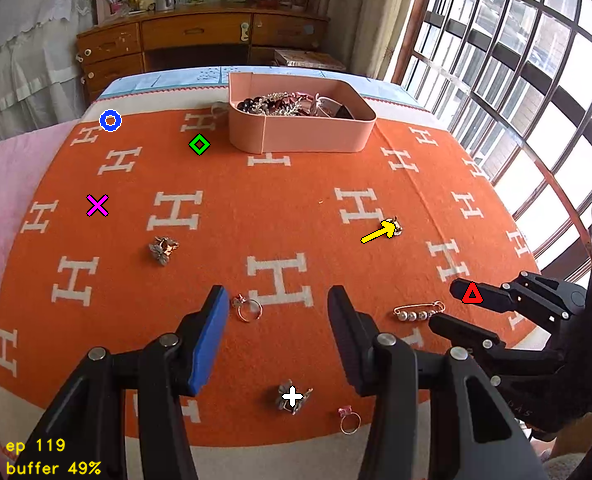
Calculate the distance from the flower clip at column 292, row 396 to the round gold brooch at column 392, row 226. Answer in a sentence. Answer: The actual distance between the flower clip at column 292, row 396 and the round gold brooch at column 392, row 226 is close to 17.1 centimeters.
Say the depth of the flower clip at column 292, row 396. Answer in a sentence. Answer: Relative to the camera, the flower clip at column 292, row 396 sits at a depth of 13.7 centimeters.
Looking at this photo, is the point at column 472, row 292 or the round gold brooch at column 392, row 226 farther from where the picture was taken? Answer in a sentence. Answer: Between the point at column 472, row 292 and the round gold brooch at column 392, row 226, the object deeper in the scene is the round gold brooch at column 392, row 226.
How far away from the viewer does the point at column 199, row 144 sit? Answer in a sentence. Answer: In this image, the depth of the point at column 199, row 144 is roughly 25.6 centimeters.
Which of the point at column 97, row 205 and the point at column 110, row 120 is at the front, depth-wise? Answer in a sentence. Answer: In the depth comparison of the point at column 97, row 205 and the point at column 110, row 120, the closer one is the point at column 97, row 205.
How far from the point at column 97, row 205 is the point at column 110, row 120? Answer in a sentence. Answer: Between the point at column 110, row 120 and the point at column 97, row 205, the distance is 17.4 centimeters.
